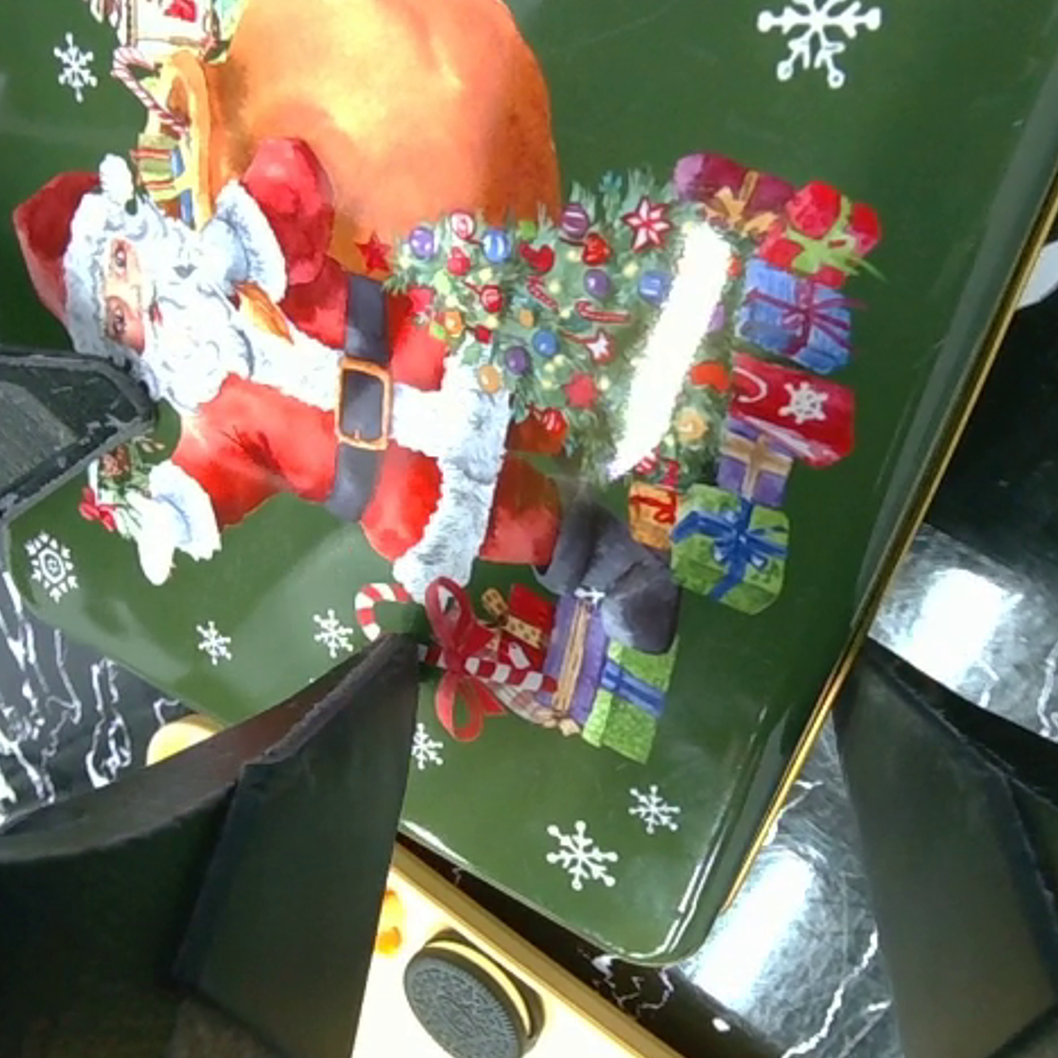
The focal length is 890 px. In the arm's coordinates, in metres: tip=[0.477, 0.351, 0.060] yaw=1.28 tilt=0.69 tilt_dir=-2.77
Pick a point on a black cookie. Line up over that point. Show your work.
Black cookie: pixel (460, 1007)
Going straight down, the gripper lands at: (622, 653)
Offset right in the picture ≈ -0.078 m
Offset up in the picture ≈ -0.157 m
Picture right, in the arm's axes = (cos(yaw), sin(yaw)) = (cos(1.28), sin(1.28)) = (0.287, 0.958)
Picture up, in the arm's axes = (-sin(yaw), cos(yaw)) = (-0.958, 0.287)
Move = offset right × picture right + offset up × picture up = -0.078 × (0.287, 0.958) + (-0.157) × (-0.958, 0.287) = (0.128, -0.120) m
Goal = tip + move = (0.477, 0.351) + (0.128, -0.120) = (0.605, 0.231) m
Distance to move = √(0.128² + (-0.120)²) = 0.175 m
Lined up already (within 0.02 m)? 0.175 ≥ 0.02, so no
